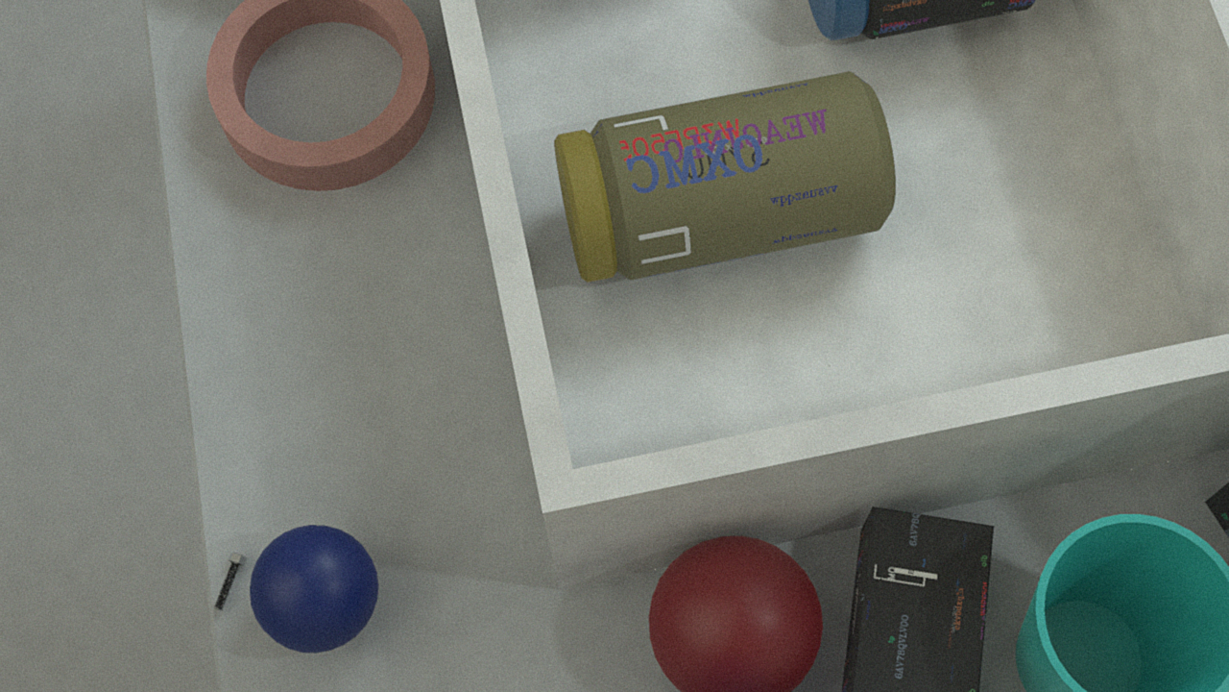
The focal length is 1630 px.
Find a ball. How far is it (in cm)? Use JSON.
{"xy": [734, 618], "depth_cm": 59.4}
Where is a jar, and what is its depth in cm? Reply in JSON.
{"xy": [727, 178], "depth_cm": 65.6}
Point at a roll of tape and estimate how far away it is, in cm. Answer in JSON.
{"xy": [334, 155], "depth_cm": 71.1}
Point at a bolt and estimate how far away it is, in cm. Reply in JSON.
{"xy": [229, 578], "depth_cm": 66.5}
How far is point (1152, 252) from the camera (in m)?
0.712
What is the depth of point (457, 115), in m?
0.745
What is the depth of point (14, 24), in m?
1.492
